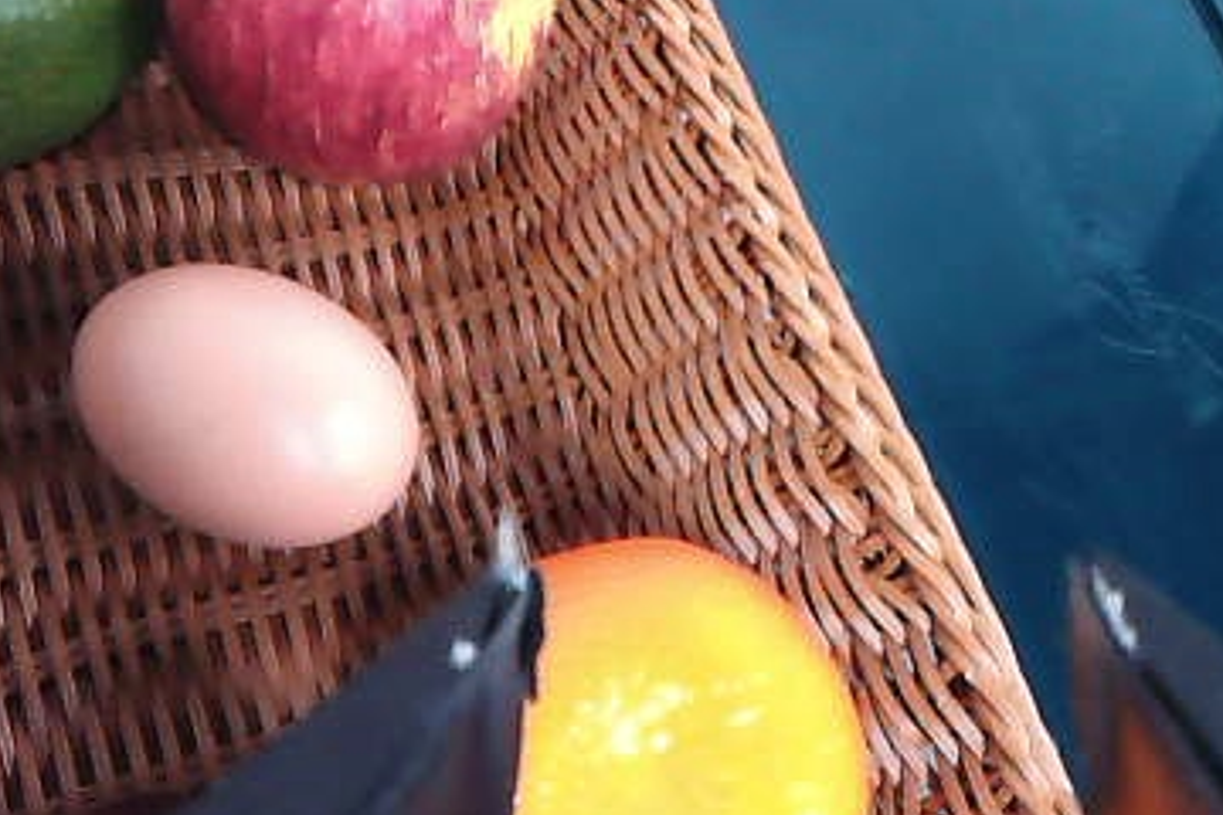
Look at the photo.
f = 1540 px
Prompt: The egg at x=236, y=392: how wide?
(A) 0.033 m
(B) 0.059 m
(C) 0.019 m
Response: B

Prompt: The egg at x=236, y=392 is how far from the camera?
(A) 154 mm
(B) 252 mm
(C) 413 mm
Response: B

